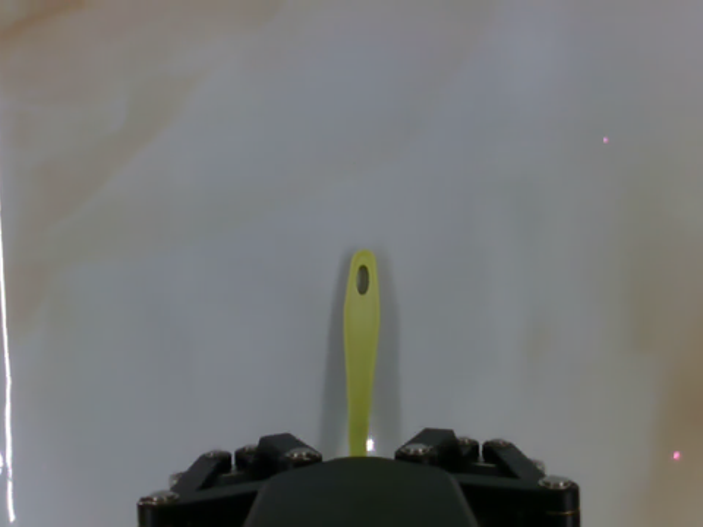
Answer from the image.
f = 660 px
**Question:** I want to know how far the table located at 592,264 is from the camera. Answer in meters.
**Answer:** Looks like 0.318 m.

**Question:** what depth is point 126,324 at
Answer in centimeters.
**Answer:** It's 32.0 cm away.

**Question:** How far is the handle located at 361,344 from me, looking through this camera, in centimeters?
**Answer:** 31.7 cm, roughly.

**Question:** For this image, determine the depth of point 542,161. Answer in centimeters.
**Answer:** 31.8 cm or so.

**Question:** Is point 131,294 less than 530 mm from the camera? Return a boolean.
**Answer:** true

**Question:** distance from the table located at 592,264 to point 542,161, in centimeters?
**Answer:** Straight line: 5.5 cm.

